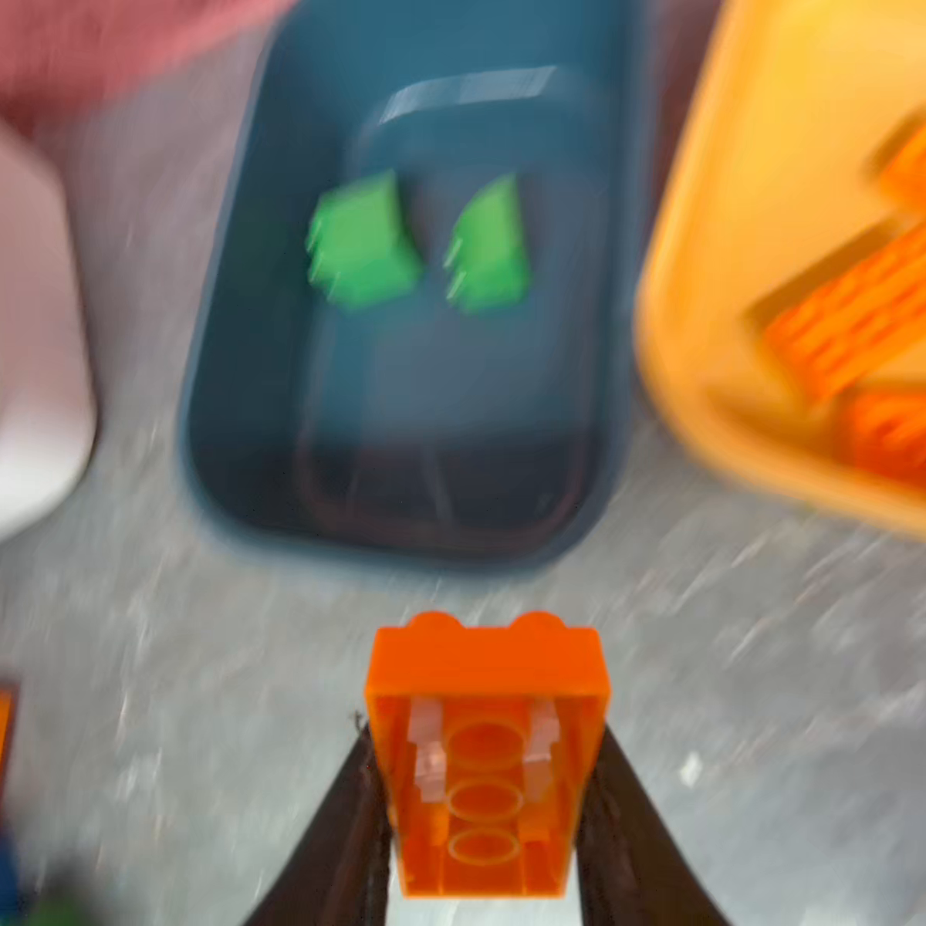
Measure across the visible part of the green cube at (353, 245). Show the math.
Physical size ≈ 4.5 cm
Edges: (311, 259), (405, 230)
Size in pixels = √((405 − 311)² + (259 − 230)²) = 98 px
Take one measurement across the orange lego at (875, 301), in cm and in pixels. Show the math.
Physical size ≈ 3.2 cm
Edges: (854, 267), (906, 348)
Size in pixels = √((906 − 854)² + (348 − 267)²) = 96 px
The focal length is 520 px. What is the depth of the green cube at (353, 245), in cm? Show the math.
Distance from the camera = focal length × physical size ÷ size in pixels = 520 × 4.5 ÷ 98 = 23.9 cm
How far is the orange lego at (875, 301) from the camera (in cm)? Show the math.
Distance from the camera = focal length × physical size ÷ size in pixels = 520 × 3.2 ÷ 96 = 17.3 cm
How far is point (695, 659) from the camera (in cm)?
19.5
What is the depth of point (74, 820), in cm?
24.3
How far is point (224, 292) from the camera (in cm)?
20.9
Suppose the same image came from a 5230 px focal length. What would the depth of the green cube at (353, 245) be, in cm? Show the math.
Distance from the camera = focal length × physical size ÷ size in pixels = 5230 × 4.5 ÷ 98 = 240.2 cm
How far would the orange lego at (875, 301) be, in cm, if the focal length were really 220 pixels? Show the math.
Distance from the camera = focal length × physical size ÷ size in pixels = 220 × 3.2 ÷ 96 = 7.3 cm
